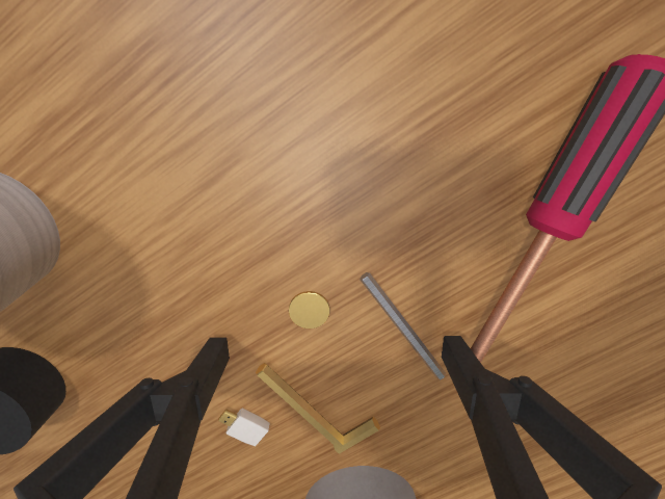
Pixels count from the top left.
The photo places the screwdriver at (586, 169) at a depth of 124 mm.
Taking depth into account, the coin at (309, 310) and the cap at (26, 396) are 129 mm apart.
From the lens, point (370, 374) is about 180 mm away.
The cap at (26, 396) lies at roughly 156 mm from the camera.
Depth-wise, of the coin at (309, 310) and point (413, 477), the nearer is the coin at (309, 310).
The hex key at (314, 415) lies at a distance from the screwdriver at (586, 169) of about 160 mm.
